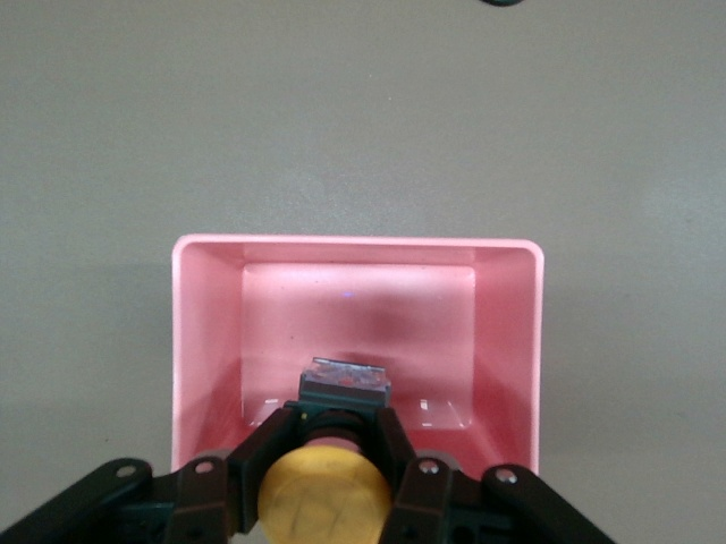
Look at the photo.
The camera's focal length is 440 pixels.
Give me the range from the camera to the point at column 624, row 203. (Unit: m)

Estimated at 0.243m.

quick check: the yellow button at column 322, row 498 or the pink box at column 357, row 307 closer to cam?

Pretty sure it's the yellow button.

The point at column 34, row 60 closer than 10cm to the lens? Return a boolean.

false

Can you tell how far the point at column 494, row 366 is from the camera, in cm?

That's 21.3cm.

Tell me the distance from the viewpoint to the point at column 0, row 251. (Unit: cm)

The camera is 23.5cm from the point at column 0, row 251.

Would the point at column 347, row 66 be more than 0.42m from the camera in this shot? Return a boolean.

false

